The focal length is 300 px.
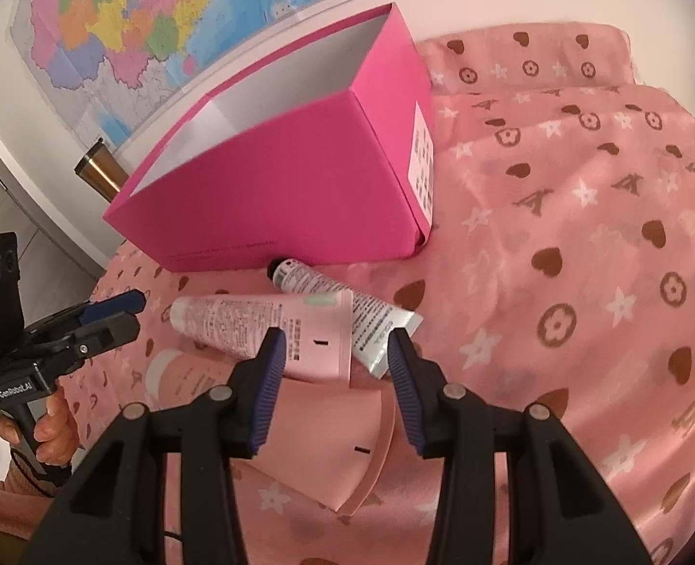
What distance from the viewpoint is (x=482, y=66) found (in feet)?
0.779

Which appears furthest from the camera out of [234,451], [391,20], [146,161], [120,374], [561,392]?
[146,161]

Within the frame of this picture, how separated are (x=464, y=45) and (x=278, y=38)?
231mm

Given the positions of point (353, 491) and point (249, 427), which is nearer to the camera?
point (249, 427)

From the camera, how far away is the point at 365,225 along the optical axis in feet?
0.508

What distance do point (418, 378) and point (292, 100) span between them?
369 mm

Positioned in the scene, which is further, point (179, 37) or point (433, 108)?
point (179, 37)

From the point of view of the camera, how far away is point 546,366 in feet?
0.341

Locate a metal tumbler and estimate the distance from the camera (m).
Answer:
(100,175), 0.390 m

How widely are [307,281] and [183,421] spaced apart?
111 millimetres

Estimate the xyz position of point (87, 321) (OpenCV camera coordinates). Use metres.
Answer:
(-0.195, 0.034, 0.160)

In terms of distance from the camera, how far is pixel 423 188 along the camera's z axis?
16.2 cm

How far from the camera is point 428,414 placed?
73mm

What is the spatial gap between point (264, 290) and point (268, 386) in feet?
0.437

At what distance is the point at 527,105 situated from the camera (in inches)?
7.84

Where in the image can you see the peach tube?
(298,436)

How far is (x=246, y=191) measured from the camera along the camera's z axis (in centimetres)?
15.0

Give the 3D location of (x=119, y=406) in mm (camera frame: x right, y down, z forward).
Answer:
(-220, 127, 211)

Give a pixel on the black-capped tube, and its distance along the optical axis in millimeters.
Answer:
[373,327], 146 millimeters

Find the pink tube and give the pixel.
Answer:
(260, 330)

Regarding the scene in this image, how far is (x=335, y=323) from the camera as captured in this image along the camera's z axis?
5.69 inches
